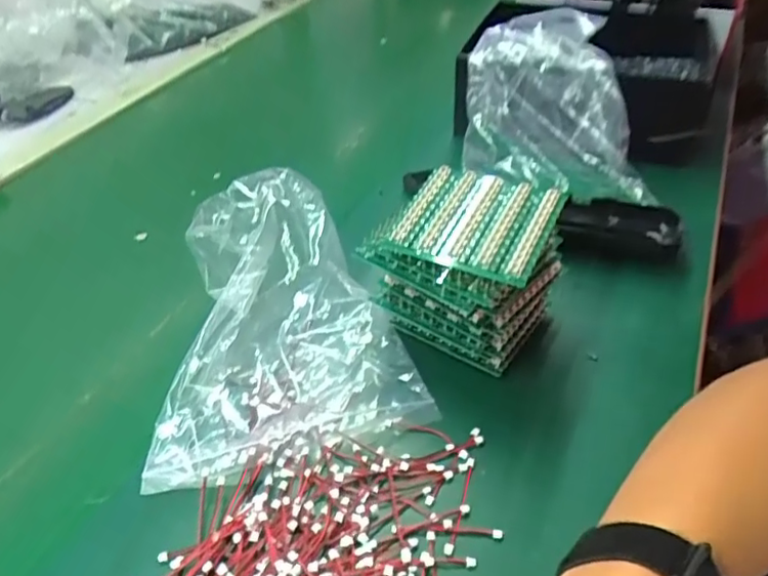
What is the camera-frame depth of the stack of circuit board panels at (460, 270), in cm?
39.4
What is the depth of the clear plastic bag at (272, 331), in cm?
41.6
